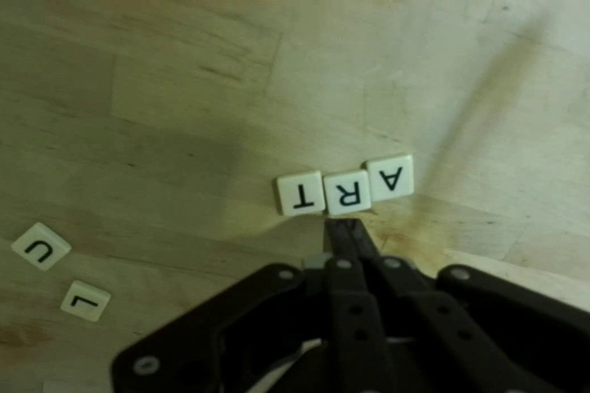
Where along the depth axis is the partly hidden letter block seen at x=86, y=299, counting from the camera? That's 20.0 cm.
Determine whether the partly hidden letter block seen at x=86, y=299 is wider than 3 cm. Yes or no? no
